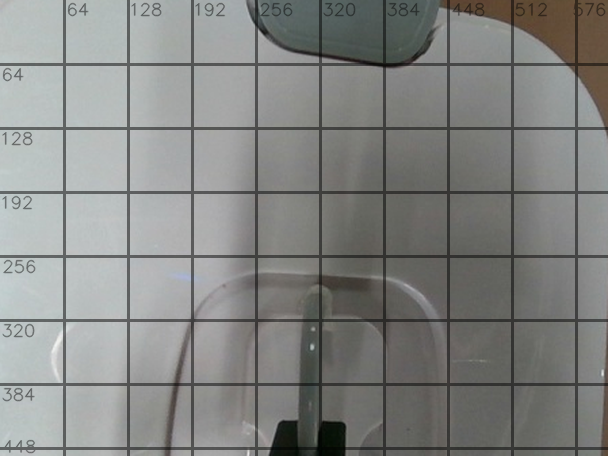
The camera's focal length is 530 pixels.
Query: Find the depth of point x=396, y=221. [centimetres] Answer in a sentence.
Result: I'd say 20.8 centimeters.
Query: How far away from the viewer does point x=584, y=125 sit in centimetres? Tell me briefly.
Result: About 20.8 centimeters from the camera.
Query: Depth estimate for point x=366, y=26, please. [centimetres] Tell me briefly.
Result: Roughly 20.4 centimeters from the viewpoint.
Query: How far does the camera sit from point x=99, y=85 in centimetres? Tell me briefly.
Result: Close to 19.3 centimeters.
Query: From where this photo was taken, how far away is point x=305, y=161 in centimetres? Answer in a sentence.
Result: I'd estimate 20.5 centimeters.
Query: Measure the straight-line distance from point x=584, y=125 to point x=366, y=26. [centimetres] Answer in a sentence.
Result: My estimate is 9.7 centimeters.
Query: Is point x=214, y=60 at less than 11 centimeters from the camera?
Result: No.
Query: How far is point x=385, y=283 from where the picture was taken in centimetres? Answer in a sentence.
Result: It's about 20.7 centimeters away.
